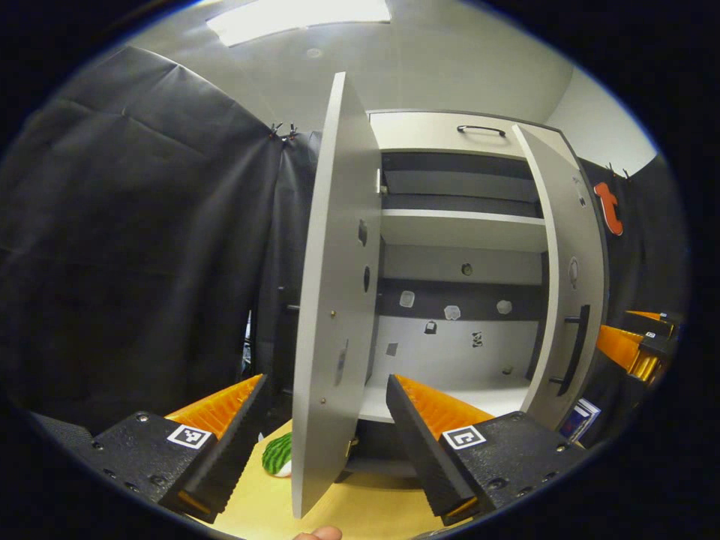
Input: Distance between point (x=347, y=232) and the cabinet at pixel (x=459, y=142) please
Use cm.
Output: About 40.7 cm, straight-line.
Input: Which is the closer of the two, the cabinet at pixel (x=459, y=142) or point (x=347, y=232)?
Output: point (x=347, y=232)
Input: what depth is point (x=263, y=95) at
Use cm.
Output: I'd estimate 165.4 cm.
Input: Is point (x=323, y=412) out past 13 cm from the camera?
Output: yes
Input: Which of point (x=457, y=136) and point (x=371, y=203) is at the front, depth-wise?
Output: The closer one is point (x=371, y=203).
Input: Which of point (x=301, y=160) and point (x=258, y=406) is the camera farther from?
Output: Point (x=301, y=160), it's more distant.
